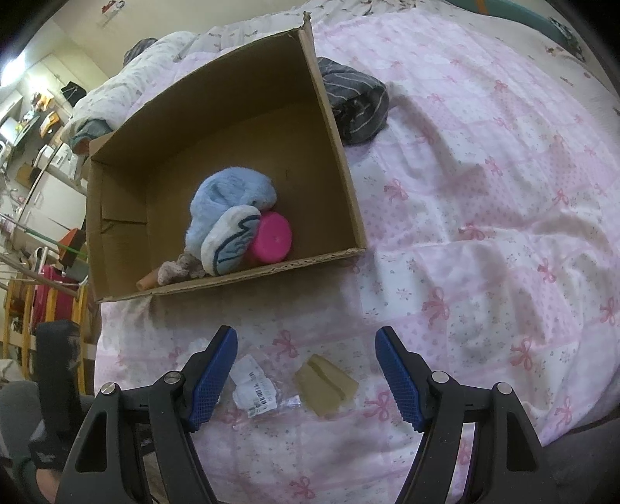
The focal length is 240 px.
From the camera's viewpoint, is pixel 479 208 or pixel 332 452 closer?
pixel 332 452

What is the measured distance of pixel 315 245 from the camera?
21.6cm

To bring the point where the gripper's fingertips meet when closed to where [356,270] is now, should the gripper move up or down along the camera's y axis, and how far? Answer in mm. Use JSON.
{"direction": "up", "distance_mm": 35}

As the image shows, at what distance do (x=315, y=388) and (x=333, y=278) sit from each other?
0.089 metres

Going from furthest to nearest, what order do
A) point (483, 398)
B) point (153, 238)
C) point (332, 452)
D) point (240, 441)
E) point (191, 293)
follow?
1. point (153, 238)
2. point (191, 293)
3. point (240, 441)
4. point (332, 452)
5. point (483, 398)

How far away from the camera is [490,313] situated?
0.139m

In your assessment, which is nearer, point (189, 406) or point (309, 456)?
point (189, 406)

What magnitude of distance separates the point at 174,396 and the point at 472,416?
0.105m

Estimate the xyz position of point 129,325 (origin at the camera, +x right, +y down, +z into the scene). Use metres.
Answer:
(-0.243, 0.077, 0.250)

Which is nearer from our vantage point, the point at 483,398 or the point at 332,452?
the point at 483,398

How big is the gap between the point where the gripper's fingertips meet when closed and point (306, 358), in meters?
0.065

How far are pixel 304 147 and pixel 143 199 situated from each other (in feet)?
0.798

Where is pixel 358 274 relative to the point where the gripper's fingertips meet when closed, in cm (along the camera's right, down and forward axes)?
(3.9, -3.2, 5.8)

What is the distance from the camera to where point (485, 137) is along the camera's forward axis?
18.2 cm

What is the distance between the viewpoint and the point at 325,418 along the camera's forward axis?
159 mm

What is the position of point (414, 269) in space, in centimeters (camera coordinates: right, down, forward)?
(8.3, 0.0, 17.3)

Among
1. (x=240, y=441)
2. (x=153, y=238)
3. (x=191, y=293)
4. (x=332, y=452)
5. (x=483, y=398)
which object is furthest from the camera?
(x=153, y=238)

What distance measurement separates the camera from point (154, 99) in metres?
0.146

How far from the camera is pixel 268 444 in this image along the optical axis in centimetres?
16.2

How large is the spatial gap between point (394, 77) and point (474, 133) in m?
0.164

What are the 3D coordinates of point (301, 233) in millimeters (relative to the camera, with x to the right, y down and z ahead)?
(-6, -33, 221)

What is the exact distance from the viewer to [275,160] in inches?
9.03

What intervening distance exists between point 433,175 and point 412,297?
0.135 meters

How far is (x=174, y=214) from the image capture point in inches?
10.46

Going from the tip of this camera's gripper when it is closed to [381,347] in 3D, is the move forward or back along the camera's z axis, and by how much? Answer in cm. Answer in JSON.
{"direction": "back", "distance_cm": 2.4}

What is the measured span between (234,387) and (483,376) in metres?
0.211

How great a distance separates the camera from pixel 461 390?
0.204ft
